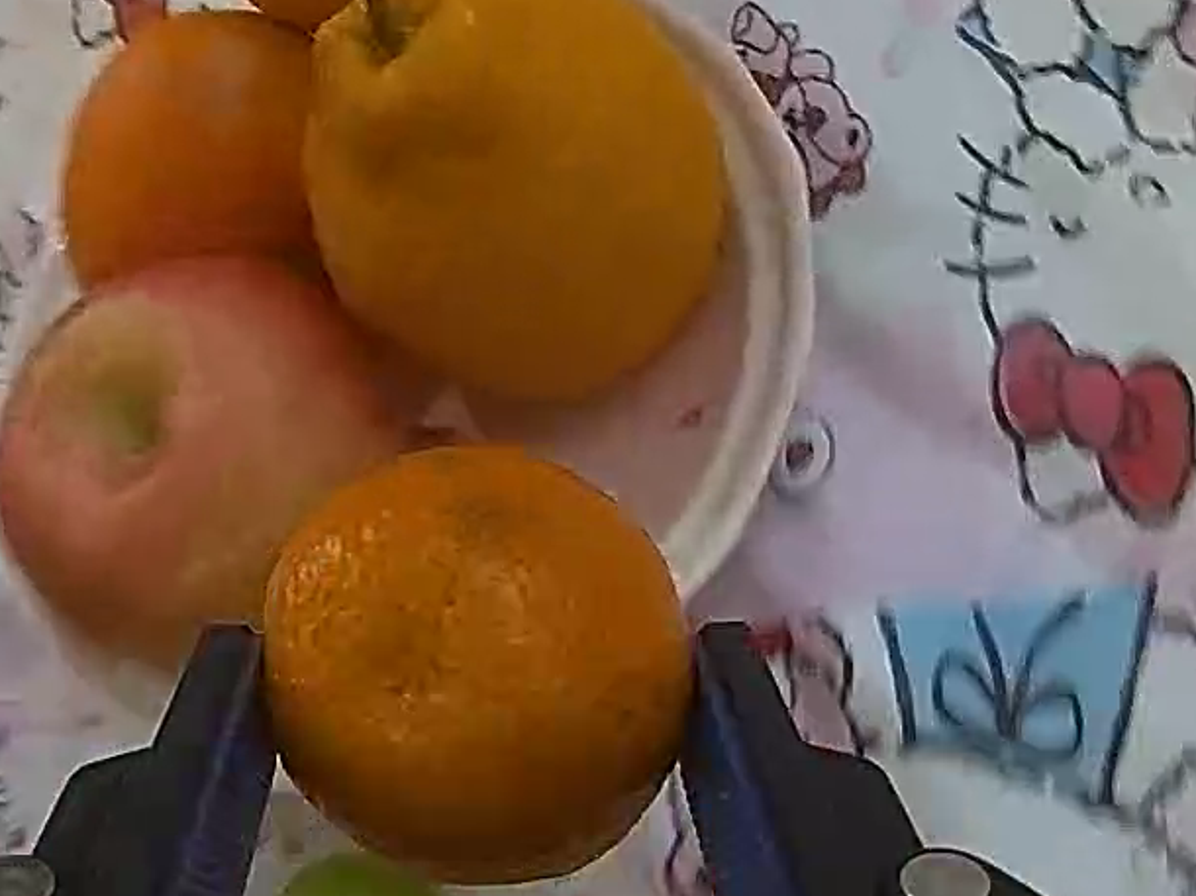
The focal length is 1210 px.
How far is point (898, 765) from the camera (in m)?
0.189
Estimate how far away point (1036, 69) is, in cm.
23.4
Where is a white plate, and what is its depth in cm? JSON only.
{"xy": [771, 304], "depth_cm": 22.3}
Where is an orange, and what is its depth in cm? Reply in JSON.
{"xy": [477, 657], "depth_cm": 10.1}
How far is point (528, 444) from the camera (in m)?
0.255
